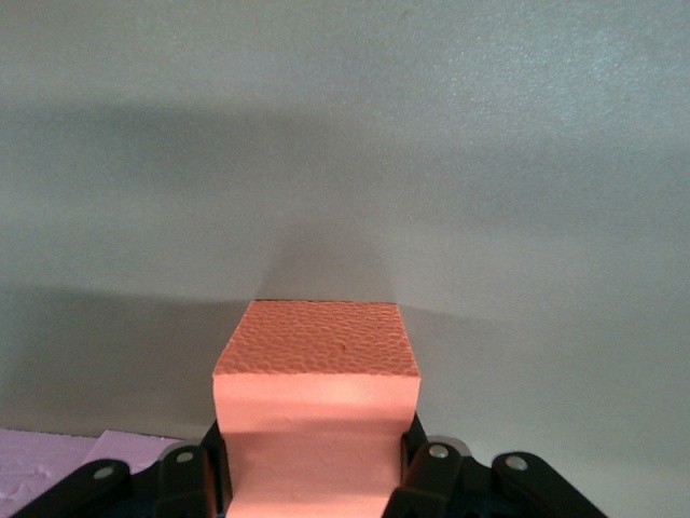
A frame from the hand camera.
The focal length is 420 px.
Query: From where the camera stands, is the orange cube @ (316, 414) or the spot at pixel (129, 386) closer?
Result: The orange cube @ (316, 414)
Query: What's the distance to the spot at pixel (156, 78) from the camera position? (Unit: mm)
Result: 145 mm
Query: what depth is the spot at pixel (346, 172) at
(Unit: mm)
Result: 155 mm
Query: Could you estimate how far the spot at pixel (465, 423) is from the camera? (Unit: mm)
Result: 194 mm
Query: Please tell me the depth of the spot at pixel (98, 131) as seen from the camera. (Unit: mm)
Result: 151 mm
